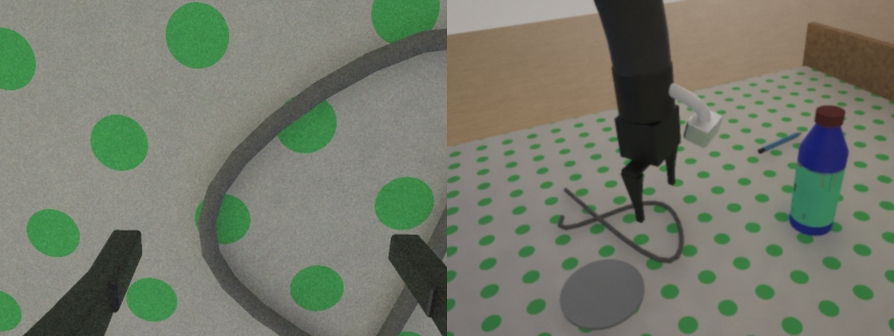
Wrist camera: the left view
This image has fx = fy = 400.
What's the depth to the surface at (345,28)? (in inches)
approx. 4.9 in
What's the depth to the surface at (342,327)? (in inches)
approx. 6.3 in
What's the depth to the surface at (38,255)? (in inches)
approx. 6.3 in
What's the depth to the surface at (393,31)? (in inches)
approx. 4.8 in
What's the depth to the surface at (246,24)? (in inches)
approx. 4.9 in
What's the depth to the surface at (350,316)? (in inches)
approx. 6.3 in
